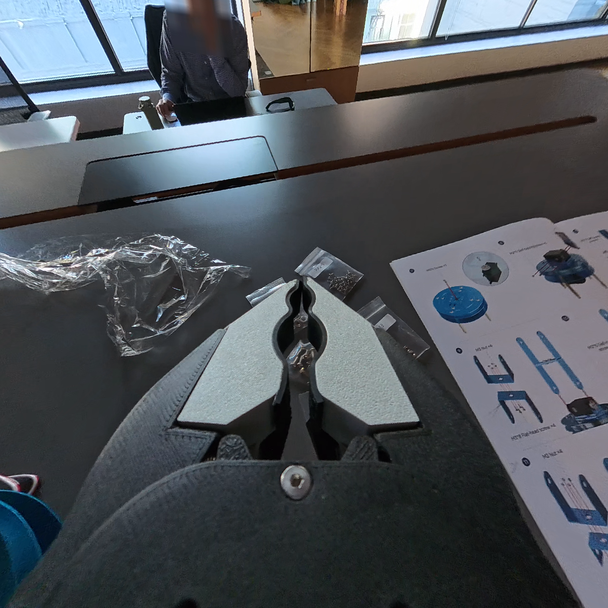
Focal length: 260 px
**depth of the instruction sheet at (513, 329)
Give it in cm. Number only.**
22.8

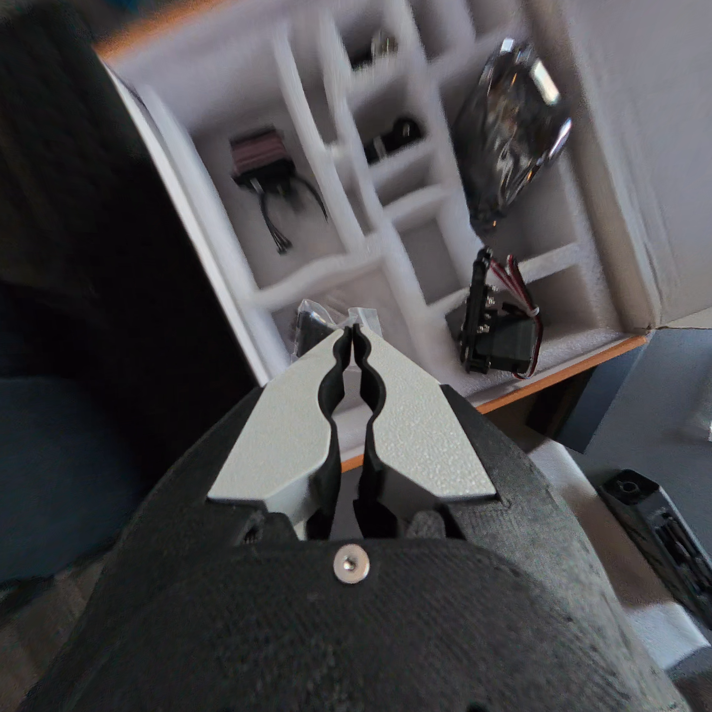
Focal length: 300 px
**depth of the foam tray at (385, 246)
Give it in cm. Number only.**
23.2

